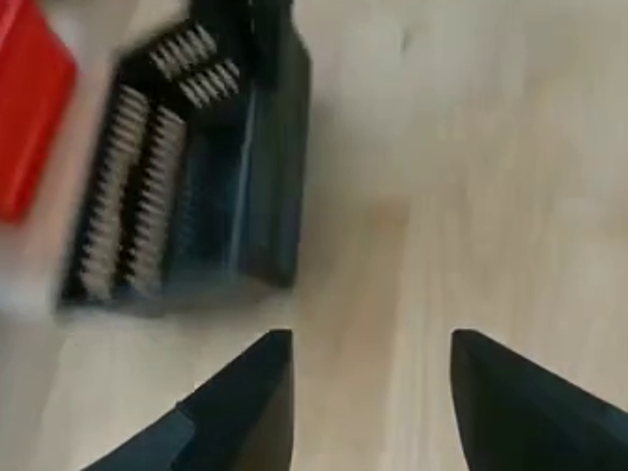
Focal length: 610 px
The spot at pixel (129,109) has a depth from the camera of 12.1 in.
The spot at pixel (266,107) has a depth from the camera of 9.7 in.
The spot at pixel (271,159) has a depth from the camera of 9.5 in.
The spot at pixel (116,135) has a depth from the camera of 11.8 in.
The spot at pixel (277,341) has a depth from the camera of 3.9 in.
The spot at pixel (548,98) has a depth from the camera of 10.2 in.
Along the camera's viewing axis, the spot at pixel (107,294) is 10.7 in out.
